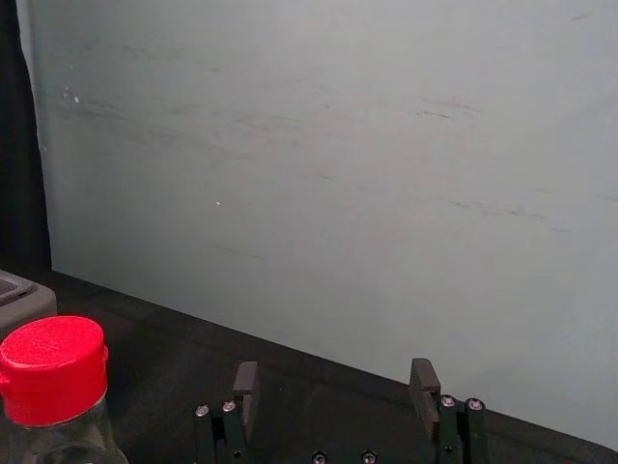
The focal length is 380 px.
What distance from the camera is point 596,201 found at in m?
0.55

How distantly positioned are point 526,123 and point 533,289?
263mm

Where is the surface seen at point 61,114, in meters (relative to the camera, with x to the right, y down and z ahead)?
(-0.499, -0.239, 0.761)

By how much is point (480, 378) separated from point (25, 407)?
72.4cm

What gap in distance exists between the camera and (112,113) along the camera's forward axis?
2.391ft

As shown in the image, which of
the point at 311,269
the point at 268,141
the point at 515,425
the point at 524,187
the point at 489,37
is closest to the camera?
the point at 515,425

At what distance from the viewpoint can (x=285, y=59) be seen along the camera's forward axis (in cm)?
61.5

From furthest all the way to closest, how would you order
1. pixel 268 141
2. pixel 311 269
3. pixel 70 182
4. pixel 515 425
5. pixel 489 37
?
pixel 70 182, pixel 311 269, pixel 268 141, pixel 489 37, pixel 515 425

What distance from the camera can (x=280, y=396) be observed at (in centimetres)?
34.7

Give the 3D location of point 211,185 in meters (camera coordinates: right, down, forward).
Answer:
(-0.181, -0.090, 0.718)

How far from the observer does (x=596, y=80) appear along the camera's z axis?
504 mm

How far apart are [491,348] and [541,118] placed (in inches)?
15.17

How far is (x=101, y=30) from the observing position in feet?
2.25

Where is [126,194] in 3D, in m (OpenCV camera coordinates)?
(-0.373, -0.078, 0.774)

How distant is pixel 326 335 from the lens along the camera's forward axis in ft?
2.46

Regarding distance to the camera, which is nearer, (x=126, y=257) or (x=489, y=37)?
(x=489, y=37)

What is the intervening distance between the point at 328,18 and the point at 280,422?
55.6 centimetres

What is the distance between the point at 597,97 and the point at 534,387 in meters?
0.47

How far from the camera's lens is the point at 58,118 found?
765 millimetres

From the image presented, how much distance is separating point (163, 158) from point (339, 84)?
1.187ft

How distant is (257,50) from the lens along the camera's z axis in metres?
0.62

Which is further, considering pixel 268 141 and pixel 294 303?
pixel 294 303

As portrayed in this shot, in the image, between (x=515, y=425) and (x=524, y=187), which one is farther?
(x=524, y=187)
